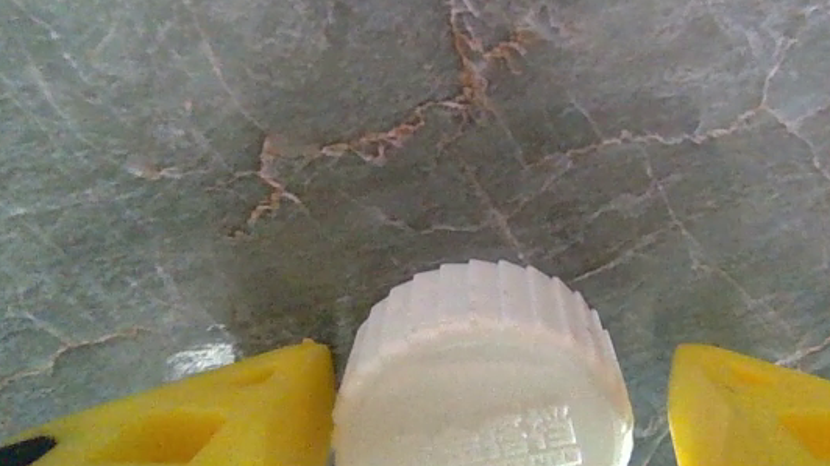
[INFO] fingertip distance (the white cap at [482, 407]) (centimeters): 1.4
